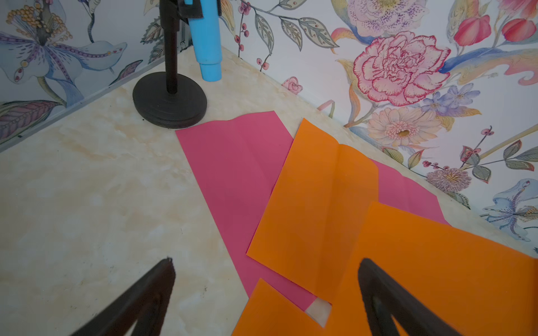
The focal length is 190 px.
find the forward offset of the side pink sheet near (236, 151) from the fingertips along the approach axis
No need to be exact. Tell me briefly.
About 233 millimeters.
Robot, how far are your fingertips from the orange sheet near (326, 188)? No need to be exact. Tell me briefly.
Looks like 277 millimeters.
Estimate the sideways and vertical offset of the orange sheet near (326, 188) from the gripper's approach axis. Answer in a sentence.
To line the gripper up with the orange sheet near (326, 188) in its own frame, it should move 110 millimeters right and 107 millimeters down.
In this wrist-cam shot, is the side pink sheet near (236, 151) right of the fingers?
No.
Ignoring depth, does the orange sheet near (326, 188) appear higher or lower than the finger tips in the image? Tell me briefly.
In the image, the orange sheet near (326, 188) appears higher than the finger tips.
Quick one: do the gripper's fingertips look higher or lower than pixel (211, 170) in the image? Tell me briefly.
In the image, the gripper's fingertips appear lower than pixel (211, 170).
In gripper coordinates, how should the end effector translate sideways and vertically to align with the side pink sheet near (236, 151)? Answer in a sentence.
Move the gripper 51 millimeters left and 38 millimeters down.
